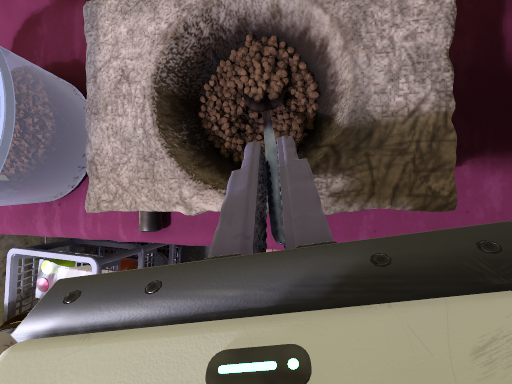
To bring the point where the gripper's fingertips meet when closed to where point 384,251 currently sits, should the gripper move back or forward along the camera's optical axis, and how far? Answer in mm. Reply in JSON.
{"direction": "back", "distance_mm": 134}

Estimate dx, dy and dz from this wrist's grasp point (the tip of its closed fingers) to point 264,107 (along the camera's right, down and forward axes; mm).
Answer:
(-4, -47, 45)

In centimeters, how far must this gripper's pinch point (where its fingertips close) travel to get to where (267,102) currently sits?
7.2

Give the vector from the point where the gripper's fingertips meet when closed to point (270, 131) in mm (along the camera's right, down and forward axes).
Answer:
(0, -19, 13)

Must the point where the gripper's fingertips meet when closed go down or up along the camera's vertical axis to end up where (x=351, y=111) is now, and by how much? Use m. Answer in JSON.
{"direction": "up", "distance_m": 0.029}

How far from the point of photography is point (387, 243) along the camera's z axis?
0.243 feet

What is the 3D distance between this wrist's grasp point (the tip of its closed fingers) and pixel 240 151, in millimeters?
67

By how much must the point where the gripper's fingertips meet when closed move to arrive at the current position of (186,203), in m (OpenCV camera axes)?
(-0.066, 0.035, 0.020)

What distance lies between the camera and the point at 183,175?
0.228m

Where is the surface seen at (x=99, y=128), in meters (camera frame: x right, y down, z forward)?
(-0.133, -0.054, 0.246)

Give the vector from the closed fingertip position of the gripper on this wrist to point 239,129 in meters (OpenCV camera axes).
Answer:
(-0.027, -0.033, 0.070)

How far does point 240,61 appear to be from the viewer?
0.845 feet

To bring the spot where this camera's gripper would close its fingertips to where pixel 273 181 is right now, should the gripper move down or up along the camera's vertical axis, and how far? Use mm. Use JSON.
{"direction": "down", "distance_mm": 19}

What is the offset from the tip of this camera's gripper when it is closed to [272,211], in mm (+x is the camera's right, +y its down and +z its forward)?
(0, 39, -17)

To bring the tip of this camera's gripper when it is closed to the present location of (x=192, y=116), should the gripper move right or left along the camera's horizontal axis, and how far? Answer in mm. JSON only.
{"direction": "left", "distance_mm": 69}

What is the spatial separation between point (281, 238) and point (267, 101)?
13.3 centimetres

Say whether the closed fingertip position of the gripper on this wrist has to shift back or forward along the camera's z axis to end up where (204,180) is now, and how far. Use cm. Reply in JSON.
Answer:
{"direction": "forward", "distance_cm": 2.2}

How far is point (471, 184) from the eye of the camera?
291 mm
